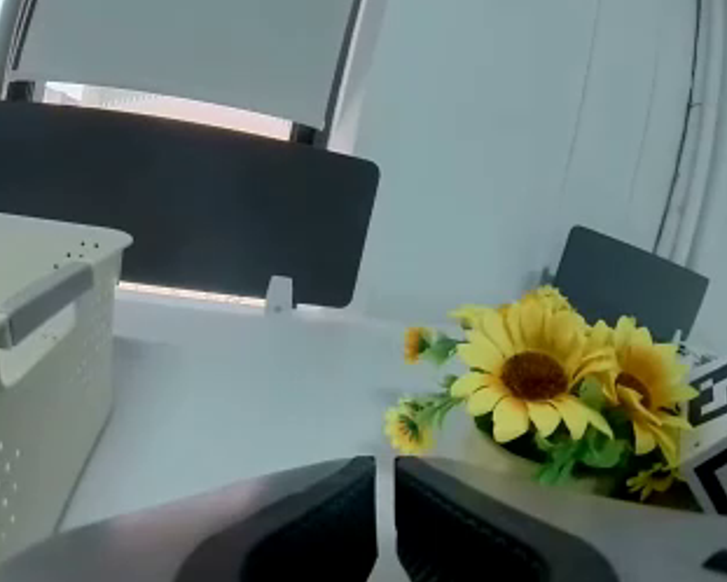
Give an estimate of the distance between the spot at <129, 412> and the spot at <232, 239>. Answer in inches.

11.3

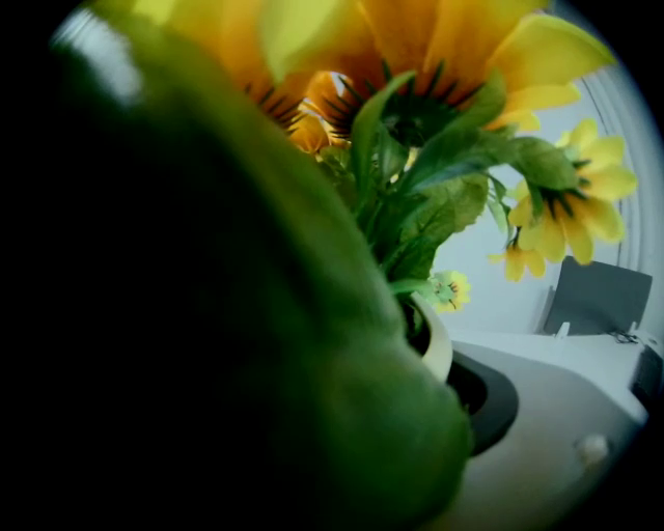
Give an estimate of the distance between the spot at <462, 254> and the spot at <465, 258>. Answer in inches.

0.7

